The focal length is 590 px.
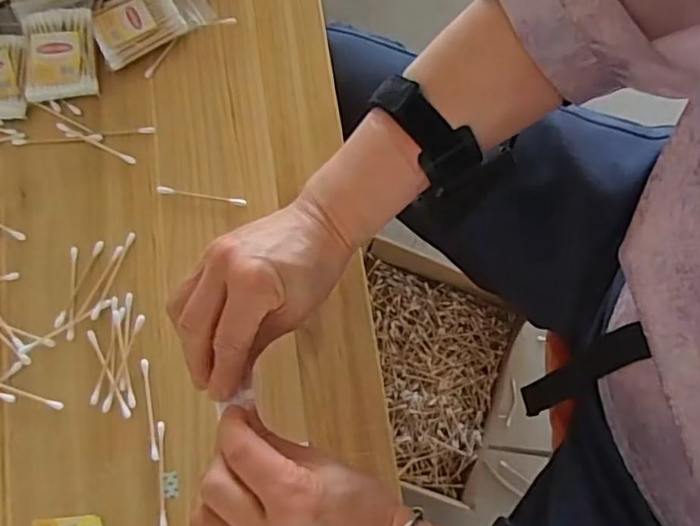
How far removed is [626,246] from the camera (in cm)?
31.2

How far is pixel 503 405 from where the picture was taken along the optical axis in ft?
2.956

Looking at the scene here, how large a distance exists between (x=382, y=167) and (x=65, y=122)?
29.6 centimetres

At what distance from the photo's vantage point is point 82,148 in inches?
19.04

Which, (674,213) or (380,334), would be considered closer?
(674,213)

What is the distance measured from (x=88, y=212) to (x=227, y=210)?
0.360ft

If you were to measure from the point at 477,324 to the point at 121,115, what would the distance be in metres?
0.619

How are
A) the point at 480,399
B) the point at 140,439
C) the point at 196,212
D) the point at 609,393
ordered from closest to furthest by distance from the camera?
the point at 609,393 < the point at 140,439 < the point at 196,212 < the point at 480,399

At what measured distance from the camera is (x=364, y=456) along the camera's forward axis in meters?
0.426

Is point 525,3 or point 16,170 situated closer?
point 525,3

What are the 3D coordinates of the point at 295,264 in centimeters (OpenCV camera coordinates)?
(-3.1, 0.1, 33.7)

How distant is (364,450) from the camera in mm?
428

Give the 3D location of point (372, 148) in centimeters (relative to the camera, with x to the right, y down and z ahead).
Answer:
(1.4, -6.8, 35.1)

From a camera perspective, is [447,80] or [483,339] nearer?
[447,80]

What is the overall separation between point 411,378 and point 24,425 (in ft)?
1.878

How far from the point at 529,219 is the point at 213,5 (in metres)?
0.323

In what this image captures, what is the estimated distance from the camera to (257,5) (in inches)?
20.64

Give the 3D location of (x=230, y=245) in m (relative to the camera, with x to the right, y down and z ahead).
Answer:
(-0.068, -0.010, 0.338)

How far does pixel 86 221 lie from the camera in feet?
1.538

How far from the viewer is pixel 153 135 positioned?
488mm

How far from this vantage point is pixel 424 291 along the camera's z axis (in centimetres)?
93.2

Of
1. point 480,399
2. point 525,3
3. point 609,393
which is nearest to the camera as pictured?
point 525,3

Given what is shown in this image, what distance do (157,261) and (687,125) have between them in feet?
1.191
